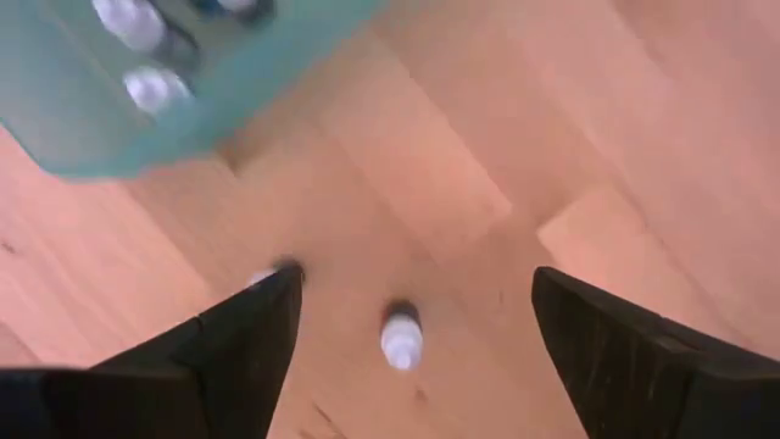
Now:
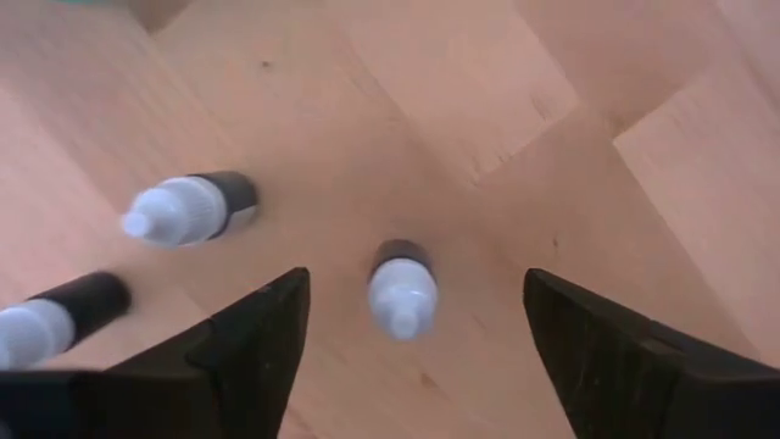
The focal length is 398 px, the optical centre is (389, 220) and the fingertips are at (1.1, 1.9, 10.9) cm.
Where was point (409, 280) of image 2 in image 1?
[405, 332]
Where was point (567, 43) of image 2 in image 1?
[501, 169]
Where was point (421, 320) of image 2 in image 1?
[413, 355]
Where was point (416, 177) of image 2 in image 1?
[408, 256]
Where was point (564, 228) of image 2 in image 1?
[508, 287]
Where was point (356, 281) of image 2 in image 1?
[369, 326]
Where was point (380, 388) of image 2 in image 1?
[388, 401]
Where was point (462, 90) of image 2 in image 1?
[435, 200]
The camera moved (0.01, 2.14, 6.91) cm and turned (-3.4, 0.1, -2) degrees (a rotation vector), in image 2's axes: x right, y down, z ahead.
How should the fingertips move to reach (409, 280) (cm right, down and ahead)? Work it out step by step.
Same point in image 1: (405, 332)
Lens distortion: small
Without the rotation = (405, 332) rotated by (3.4, -0.1, 2) degrees = (401, 307)
Disparity in y = 307 - 280 = 27 px
Pixels from centre = 307 - 220 = 87 px
Depth = (focal length * move down - pixels from centre * move ahead) / disparity = (398 * 2.14 - 87 * 6.91) / 27 = (851.72 - 601.17) / 27 = 250.55 / 27 = 9.3 cm
Right of the camera = (x - centre x) * depth / focal length = (409 - 389) * 9.3 / 398 = 0.5 cm
Down from the camera = (y - centre y) * depth / focal length = (280 - 220) * 9.3 / 398 = 1.4 cm
Offset = (right, down, depth) - fingertips = (0.5, 1.4, 9.3) - (1.1, 1.9, 10.9) = (-0.6, -0.5, -1.6) cm
Would the fingertips close on that exact spot? yes
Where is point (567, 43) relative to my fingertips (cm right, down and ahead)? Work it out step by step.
Same point in image 1: (501, 169)
Lens distortion: small
Without the rotation = (501, 169) rotated by (3.4, -0.1, 2) degrees = (503, 149)
Disparity in y = 149 - 43 = 106 px
Pixels from centre = 149 - 220 = -71 px
Depth = (focal length * move down - pixels from centre * move ahead) / disparity = (398 * 2.14 - (-71) * 6.91) / 106 = (851.72 - (-490.61)) / 106 = 1342.33 / 106 = 12.7 cm
Right of the camera = (x - centre x) * depth / focal length = (567 - 389) * 12.7 / 398 = 5.7 cm
Down from the camera = (y - centre y) * depth / focal length = (43 - 220) * 12.7 / 398 = -5.6 cm
Offset = (right, down, depth) - fingertips = (5.7, -5.6, 12.7) - (1.1, 1.9, 10.9) = (4.6, -7.5, 1.8) cm
Would the fingertips close on that exact spot? no
